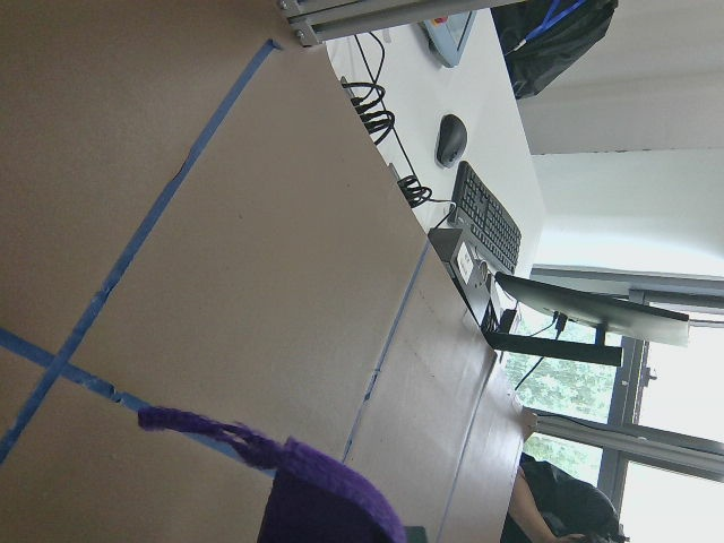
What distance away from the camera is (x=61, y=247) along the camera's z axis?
1.181 ft

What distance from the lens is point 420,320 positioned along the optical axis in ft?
2.696

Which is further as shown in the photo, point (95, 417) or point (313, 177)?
point (313, 177)

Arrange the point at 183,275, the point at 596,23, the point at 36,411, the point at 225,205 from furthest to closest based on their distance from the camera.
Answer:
the point at 596,23 > the point at 225,205 > the point at 183,275 > the point at 36,411

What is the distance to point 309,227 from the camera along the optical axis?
0.580 m

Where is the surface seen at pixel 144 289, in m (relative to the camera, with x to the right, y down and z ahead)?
(-0.172, 0.011, 0.416)

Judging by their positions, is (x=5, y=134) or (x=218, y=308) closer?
(x=5, y=134)

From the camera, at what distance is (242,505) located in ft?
1.732

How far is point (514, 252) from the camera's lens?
56.46 inches

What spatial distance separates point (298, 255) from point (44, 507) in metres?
0.313

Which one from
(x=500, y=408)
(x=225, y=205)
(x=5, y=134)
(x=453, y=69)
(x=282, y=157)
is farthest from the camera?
(x=500, y=408)

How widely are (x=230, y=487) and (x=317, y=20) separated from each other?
1.504 ft

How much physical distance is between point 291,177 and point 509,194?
1.003 meters

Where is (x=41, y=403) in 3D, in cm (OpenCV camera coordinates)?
(-21.9, 8.8, 35.7)

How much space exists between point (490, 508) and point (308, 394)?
2.611 feet

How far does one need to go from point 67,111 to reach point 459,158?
0.859 metres

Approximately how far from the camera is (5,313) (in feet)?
1.096

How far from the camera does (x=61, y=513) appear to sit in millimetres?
374

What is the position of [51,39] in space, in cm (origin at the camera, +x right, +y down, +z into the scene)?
(-20.4, -15.4, 34.3)

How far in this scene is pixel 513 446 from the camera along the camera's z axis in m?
1.299

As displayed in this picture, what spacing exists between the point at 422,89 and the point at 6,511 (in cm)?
86.7

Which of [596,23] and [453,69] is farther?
[596,23]

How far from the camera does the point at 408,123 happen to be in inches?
36.72
